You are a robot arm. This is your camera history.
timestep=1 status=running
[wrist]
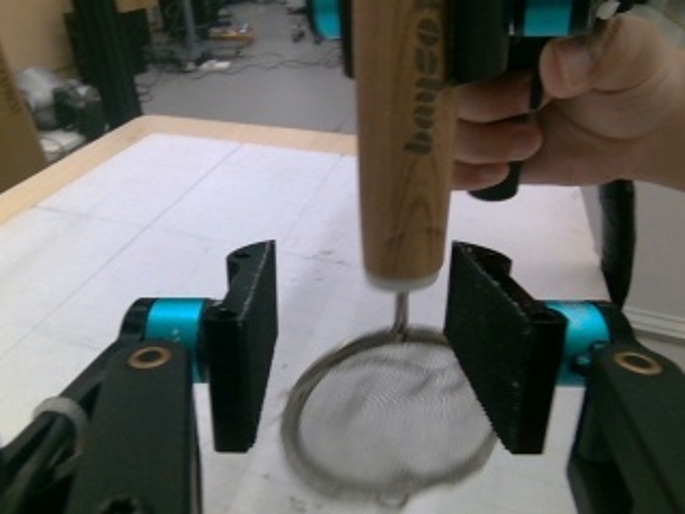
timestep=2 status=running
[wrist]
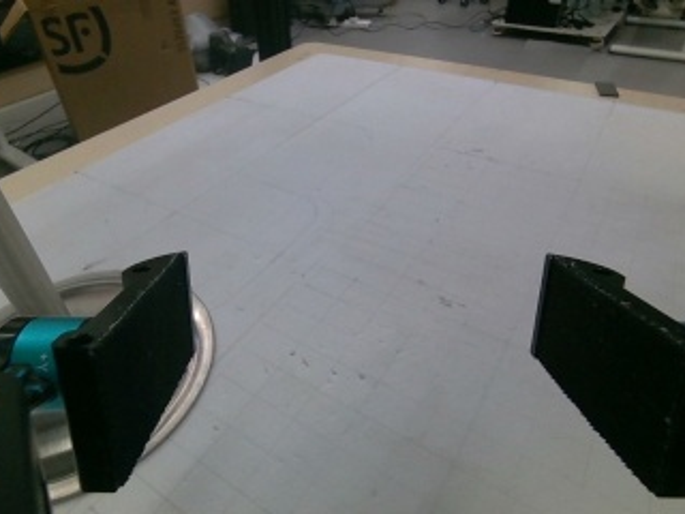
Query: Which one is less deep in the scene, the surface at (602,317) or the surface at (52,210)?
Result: the surface at (602,317)
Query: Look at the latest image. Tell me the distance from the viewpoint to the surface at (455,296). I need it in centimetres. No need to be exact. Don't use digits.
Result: twenty-eight centimetres
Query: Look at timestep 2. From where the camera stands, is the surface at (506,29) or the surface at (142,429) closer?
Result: the surface at (142,429)
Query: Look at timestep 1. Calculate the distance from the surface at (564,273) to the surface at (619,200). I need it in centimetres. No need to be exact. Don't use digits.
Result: seven centimetres
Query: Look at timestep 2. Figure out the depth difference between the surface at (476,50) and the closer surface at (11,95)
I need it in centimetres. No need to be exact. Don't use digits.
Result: sixty-three centimetres
